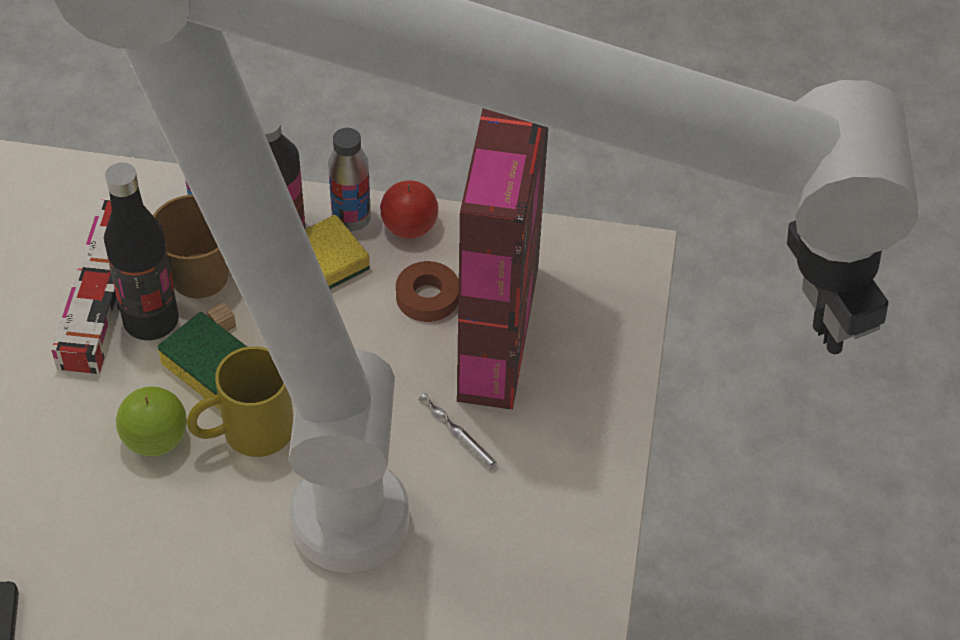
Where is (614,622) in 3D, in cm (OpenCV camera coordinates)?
(12.9, 29.0, 170.8)

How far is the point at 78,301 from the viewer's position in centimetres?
188.4

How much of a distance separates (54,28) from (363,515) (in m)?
1.809

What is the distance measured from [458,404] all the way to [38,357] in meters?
0.448

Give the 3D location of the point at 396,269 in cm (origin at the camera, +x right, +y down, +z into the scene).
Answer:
(-9.2, -5.6, 196.6)

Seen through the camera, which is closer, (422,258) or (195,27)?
(195,27)

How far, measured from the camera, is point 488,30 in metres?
1.219

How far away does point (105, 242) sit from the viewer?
5.903 feet

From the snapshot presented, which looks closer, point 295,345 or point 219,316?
point 295,345

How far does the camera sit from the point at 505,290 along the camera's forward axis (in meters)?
1.699

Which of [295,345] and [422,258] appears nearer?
[295,345]

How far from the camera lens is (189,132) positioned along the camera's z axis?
1.280 m

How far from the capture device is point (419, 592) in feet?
5.654

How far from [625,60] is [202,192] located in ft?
1.093

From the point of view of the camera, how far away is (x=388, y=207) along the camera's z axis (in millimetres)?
1956

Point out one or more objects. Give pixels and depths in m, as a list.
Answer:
- box (498, 256): 1.660 m
- mug (248, 420): 1.762 m

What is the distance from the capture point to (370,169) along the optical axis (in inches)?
119.43

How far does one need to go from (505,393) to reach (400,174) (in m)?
1.248
